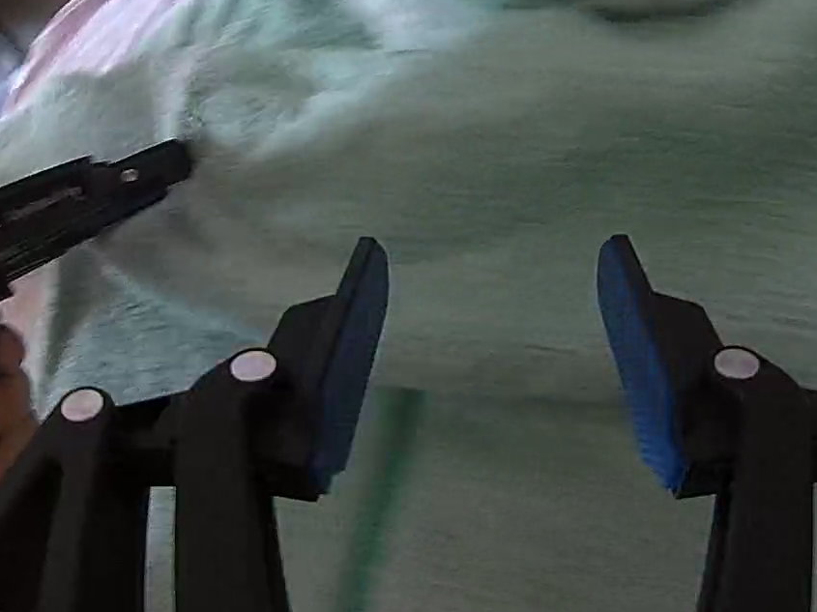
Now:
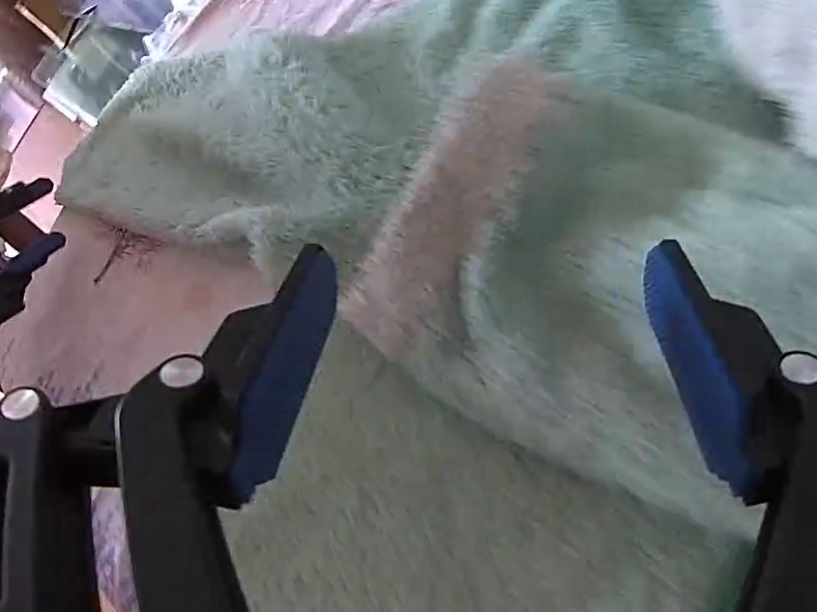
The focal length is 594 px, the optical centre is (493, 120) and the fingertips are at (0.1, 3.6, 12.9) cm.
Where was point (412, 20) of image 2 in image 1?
[153, 43]
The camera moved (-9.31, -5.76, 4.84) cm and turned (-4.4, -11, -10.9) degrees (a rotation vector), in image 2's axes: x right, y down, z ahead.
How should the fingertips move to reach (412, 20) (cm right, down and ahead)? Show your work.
Match in image 1: (153, 43)
Lens distortion: too large to triangulate
Depth ≈ 29.6 cm
Right of the camera = (x - centre x) × depth / focal length = (412 - 493) × 29.6 / 594 = -4.0 cm
Down from the camera = (y - centre y) × depth / focal length = (20 - 120) × 29.6 / 594 = -5.0 cm
From the fingertips = (right, down, depth) - fingertips = (-4.0, -5.0, 29.6) - (0.1, 3.6, 12.9) = (-4.1, -8.6, 16.7) cm
If I closed now, would that point be between the fingertips? no
